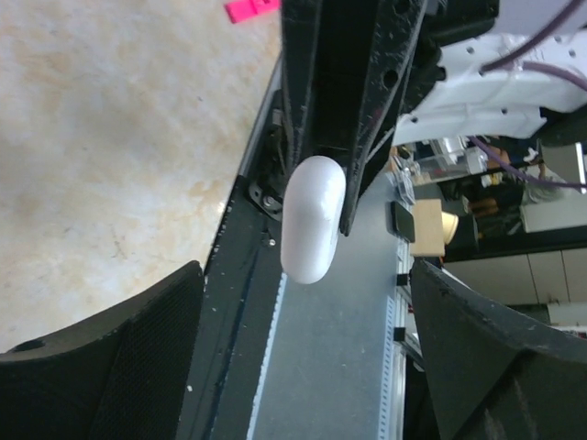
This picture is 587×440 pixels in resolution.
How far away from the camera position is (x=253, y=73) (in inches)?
21.49

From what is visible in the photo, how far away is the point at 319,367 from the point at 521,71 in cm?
43.3

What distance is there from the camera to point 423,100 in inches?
13.75

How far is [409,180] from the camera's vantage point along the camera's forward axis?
1014mm

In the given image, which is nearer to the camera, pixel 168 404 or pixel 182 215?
pixel 168 404

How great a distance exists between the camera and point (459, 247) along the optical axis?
412.2 cm

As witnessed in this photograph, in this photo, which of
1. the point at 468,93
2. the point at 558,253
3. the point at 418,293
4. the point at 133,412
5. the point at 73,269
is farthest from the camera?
the point at 558,253

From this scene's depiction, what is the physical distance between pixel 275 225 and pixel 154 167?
0.608 feet

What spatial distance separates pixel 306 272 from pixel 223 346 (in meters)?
0.26

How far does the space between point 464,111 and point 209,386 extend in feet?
1.28

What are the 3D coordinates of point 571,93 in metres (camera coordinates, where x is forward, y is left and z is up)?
(0.367, -0.267, 0.121)

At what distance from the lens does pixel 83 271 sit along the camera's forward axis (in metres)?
0.31

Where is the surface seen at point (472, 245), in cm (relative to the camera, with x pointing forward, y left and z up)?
(401.5, -185.3, -26.0)

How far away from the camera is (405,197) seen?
38.77 inches

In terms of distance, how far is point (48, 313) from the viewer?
28.3 centimetres

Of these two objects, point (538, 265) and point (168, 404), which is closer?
point (168, 404)

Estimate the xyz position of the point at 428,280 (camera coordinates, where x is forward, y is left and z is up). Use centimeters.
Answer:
(12.3, -4.3, -1.9)

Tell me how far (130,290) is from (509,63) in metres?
0.39

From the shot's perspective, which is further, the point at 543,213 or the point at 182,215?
the point at 543,213

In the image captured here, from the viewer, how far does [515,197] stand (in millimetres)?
4167

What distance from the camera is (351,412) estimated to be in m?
0.61

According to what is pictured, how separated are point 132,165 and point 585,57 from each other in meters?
0.43

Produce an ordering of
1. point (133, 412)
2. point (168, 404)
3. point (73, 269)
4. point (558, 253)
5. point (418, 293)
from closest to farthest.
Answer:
point (133, 412), point (168, 404), point (418, 293), point (73, 269), point (558, 253)
